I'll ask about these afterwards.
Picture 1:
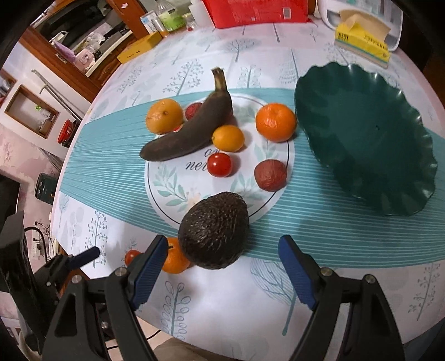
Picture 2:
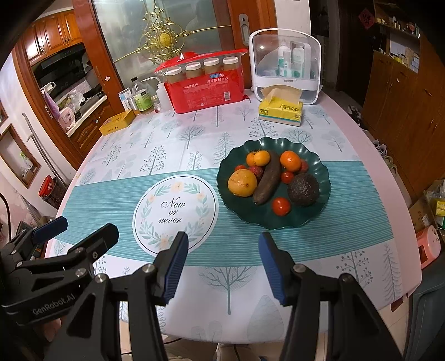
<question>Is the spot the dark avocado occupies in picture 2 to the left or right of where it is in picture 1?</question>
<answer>Right.</answer>
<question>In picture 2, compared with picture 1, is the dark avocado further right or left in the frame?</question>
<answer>Right.</answer>
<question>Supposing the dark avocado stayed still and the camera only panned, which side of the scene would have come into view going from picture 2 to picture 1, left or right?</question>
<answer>Right.</answer>
